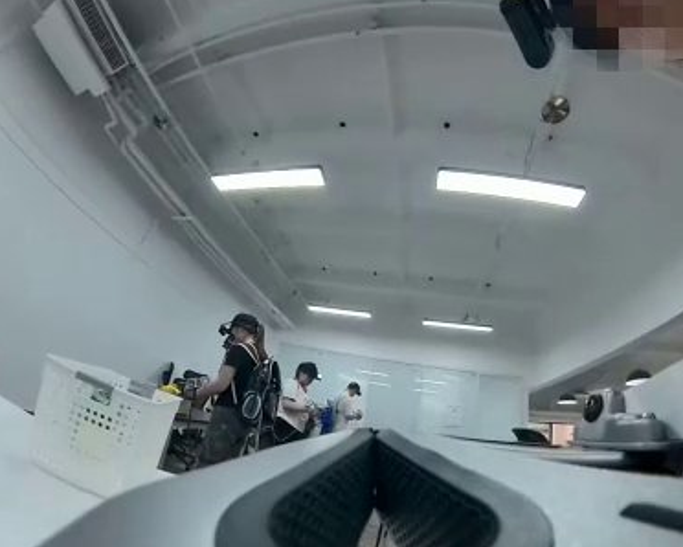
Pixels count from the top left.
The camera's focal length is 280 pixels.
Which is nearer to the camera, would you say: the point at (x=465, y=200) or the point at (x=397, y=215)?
The point at (x=465, y=200)

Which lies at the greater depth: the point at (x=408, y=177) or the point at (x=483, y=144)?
The point at (x=408, y=177)

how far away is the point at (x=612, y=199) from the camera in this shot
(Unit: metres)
2.3 meters

